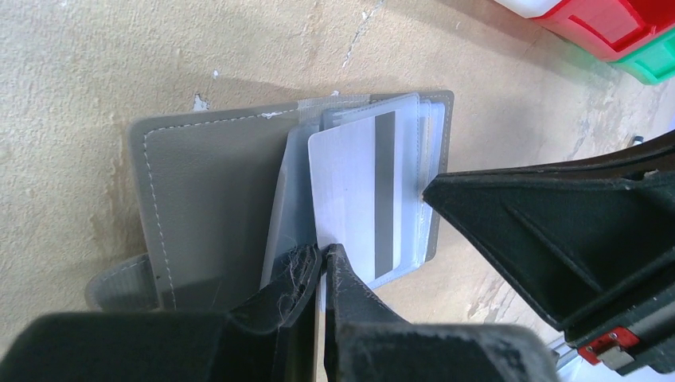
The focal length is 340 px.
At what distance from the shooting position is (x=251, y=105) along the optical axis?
125 mm

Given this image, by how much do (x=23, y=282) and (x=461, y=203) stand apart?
0.16 metres

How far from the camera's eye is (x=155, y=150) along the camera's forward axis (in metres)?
0.11

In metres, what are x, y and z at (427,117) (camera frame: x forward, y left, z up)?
(0.173, -0.043, 0.039)

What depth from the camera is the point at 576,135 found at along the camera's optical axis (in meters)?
0.32

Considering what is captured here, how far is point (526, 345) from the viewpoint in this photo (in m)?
0.03

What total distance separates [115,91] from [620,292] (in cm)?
18.0

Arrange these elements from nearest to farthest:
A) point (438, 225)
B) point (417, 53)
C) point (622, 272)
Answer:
1. point (622, 272)
2. point (417, 53)
3. point (438, 225)

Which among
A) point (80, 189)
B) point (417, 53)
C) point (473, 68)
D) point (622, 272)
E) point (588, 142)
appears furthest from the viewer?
point (588, 142)

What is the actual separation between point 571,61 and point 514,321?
0.26 m

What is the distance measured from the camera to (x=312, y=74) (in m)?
0.14

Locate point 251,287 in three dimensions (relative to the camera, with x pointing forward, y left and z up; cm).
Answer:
(14.5, 3.9, -4.0)

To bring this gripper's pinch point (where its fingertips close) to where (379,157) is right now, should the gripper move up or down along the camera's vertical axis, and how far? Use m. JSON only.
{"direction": "up", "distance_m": 0.042}

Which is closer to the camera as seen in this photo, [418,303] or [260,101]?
[260,101]

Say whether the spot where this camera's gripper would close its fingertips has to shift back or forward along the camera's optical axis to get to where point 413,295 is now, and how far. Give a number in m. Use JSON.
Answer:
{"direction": "forward", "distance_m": 0.083}

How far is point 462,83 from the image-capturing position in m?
0.19

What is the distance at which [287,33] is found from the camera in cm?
12.5

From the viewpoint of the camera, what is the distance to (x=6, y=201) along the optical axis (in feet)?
0.30

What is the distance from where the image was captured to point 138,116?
104 mm

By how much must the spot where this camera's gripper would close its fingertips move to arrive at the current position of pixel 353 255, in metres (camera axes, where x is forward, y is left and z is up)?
(0.015, -0.013, -0.004)

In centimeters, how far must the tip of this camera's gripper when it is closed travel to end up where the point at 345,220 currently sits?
1.6

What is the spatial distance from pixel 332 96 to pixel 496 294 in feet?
0.86

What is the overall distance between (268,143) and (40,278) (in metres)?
0.08

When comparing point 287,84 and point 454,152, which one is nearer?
point 287,84

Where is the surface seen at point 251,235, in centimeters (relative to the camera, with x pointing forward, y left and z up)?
(13.7, 3.6, -1.7)

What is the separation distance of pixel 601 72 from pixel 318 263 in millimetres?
339

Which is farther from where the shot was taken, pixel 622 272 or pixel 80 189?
pixel 622 272
